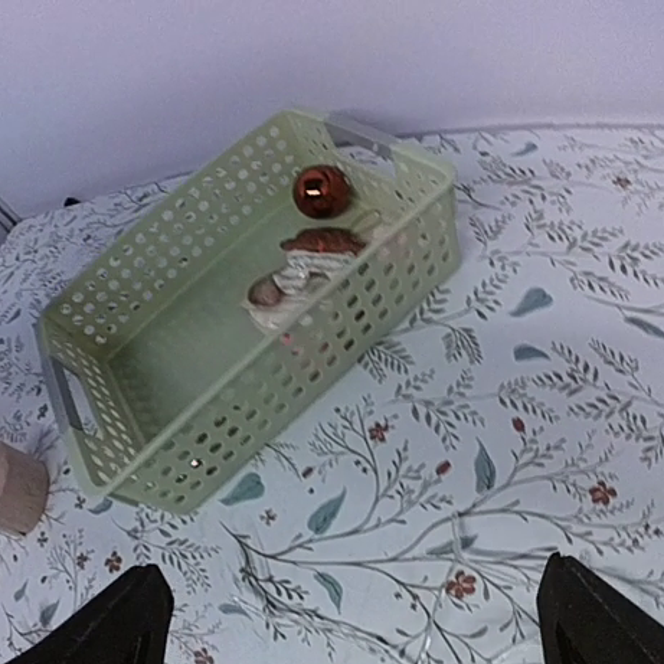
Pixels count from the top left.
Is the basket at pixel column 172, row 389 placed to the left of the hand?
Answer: yes
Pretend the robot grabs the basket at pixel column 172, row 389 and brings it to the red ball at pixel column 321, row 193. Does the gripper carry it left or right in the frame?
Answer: right
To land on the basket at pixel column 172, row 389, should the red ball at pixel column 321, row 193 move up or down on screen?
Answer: down
